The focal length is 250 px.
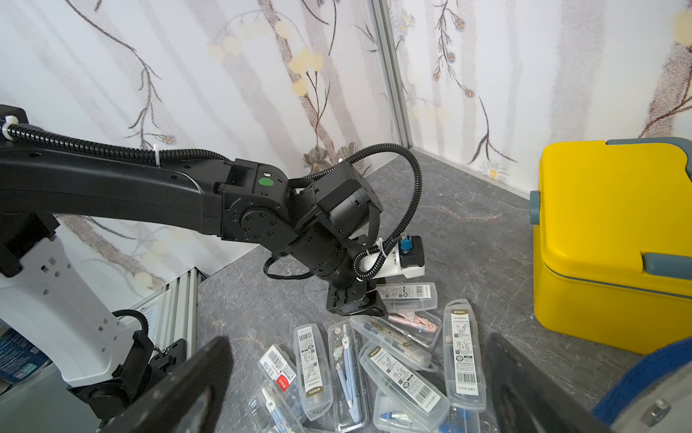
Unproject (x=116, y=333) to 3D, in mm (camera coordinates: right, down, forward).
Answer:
(-321, 152, 368)

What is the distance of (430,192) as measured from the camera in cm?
63.4

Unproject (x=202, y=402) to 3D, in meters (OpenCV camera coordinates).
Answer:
(-0.047, 0.056, 0.085)

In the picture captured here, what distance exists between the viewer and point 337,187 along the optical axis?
0.27 metres

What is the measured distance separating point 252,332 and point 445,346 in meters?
0.37

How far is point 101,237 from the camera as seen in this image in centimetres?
60.8

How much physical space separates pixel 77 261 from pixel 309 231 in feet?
2.21

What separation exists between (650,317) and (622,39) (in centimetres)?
31.7

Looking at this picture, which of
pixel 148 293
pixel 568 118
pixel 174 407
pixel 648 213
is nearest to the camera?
pixel 174 407

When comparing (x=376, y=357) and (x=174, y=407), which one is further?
(x=376, y=357)

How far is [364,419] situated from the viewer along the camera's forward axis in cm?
34.2

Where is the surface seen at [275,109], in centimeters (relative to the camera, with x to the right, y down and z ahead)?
(-17.9, -25.6, 64.4)

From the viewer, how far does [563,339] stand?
1.090ft

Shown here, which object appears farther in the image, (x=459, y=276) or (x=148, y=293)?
(x=148, y=293)

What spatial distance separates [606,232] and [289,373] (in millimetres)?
451

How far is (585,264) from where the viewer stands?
246 mm

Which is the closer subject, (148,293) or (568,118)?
(568,118)

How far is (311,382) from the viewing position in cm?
37.4

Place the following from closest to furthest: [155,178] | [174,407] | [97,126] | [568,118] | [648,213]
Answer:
[174,407] → [155,178] → [648,213] → [568,118] → [97,126]

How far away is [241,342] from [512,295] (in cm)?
49.6

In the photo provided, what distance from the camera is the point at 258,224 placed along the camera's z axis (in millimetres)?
257

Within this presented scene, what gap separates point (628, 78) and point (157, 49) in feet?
2.57

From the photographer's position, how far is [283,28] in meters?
0.57
